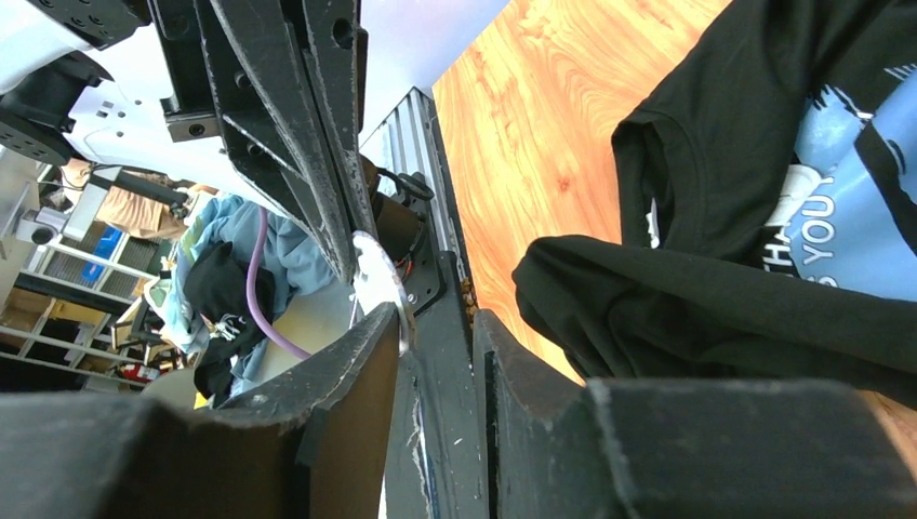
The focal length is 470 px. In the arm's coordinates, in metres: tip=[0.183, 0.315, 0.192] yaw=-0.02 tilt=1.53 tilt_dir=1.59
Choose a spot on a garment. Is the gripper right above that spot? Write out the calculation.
Garment: pixel (676, 310)
Going straight down, the gripper lands at: (435, 312)
Error right in the picture ≈ 0.034 m
Error up in the picture ≈ 0.041 m
Picture right, in the arm's axes = (cos(yaw), sin(yaw)) = (cos(-0.02), sin(-0.02)) = (1.000, -0.020)
Picture up, in the arm's axes = (-sin(yaw), cos(yaw)) = (0.020, 1.000)
Move = error right * picture right + error up * picture up = 0.034 * (1.000, -0.020) + 0.041 * (0.020, 1.000) = (0.035, 0.040) m
Goal = tip + move = (0.183, 0.315) + (0.035, 0.040) = (0.218, 0.355) m
Length of the move = sqrt(0.035^2 + 0.040^2) = 0.053 m
Lined up (within 0.02 m)? 0.053 >= 0.02, so no
